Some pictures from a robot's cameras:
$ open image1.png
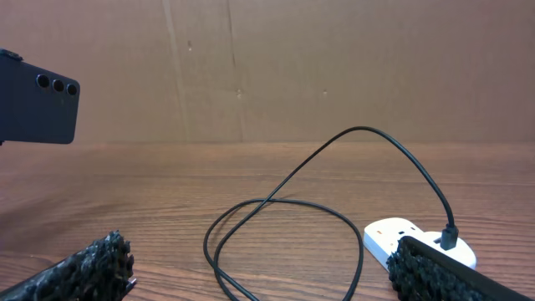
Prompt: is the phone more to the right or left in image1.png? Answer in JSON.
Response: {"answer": "left"}

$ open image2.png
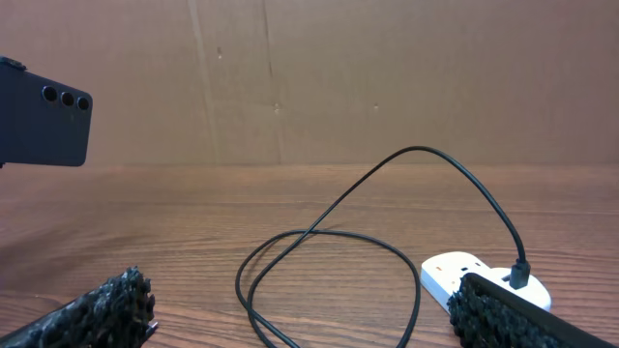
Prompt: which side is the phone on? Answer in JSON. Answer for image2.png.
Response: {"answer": "left"}

